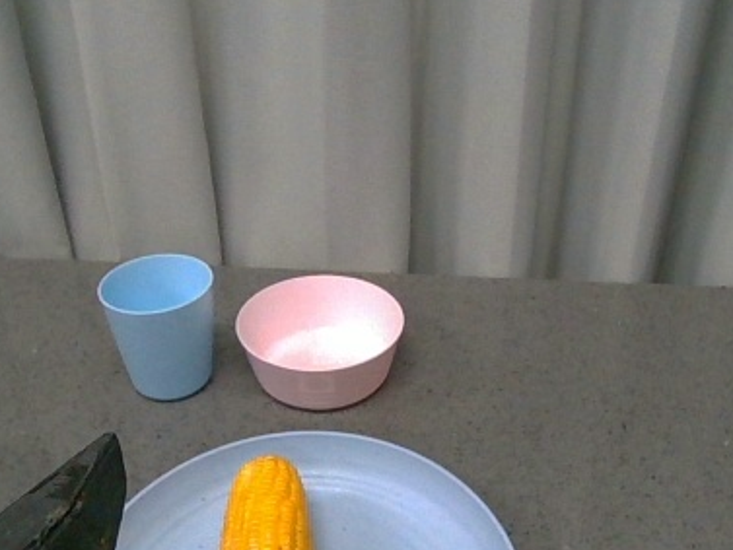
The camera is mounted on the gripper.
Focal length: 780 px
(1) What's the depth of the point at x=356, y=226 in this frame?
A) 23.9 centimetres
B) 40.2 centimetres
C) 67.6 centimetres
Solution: C) 67.6 centimetres
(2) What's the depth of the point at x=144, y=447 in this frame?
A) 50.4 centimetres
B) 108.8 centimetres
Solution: A) 50.4 centimetres
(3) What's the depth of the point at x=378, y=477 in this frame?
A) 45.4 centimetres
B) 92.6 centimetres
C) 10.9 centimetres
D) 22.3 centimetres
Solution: A) 45.4 centimetres
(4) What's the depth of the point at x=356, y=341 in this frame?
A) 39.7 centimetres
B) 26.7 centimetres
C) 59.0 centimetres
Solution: C) 59.0 centimetres
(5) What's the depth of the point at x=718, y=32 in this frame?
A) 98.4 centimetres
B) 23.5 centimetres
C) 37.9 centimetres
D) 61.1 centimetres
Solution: D) 61.1 centimetres
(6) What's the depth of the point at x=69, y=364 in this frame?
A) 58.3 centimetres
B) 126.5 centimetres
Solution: A) 58.3 centimetres
